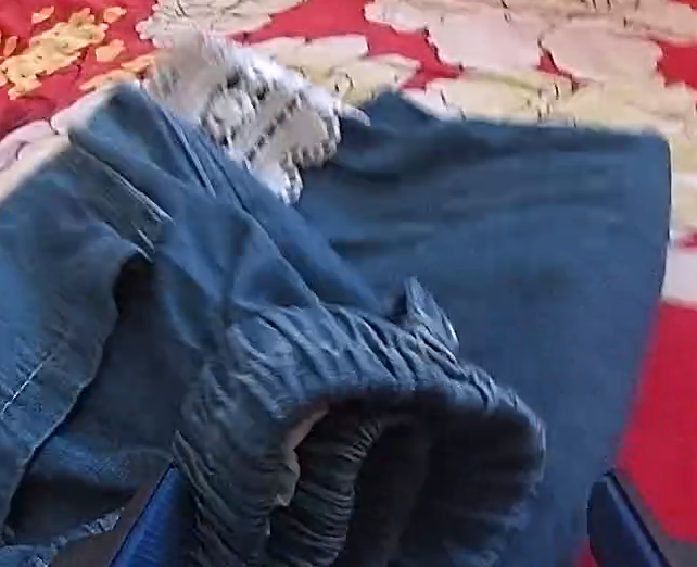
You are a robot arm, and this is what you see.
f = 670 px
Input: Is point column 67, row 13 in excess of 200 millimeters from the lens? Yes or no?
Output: yes
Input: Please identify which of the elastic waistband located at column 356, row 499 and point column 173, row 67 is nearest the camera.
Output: The elastic waistband located at column 356, row 499 is closer to the camera.
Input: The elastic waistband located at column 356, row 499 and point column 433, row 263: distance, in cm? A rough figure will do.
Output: Around 7 centimeters.
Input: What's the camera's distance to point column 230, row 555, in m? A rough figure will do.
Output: Around 0.11 meters.
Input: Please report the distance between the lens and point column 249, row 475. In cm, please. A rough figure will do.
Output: Roughly 10 centimeters.
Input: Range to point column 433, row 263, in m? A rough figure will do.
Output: 0.17 meters, roughly.
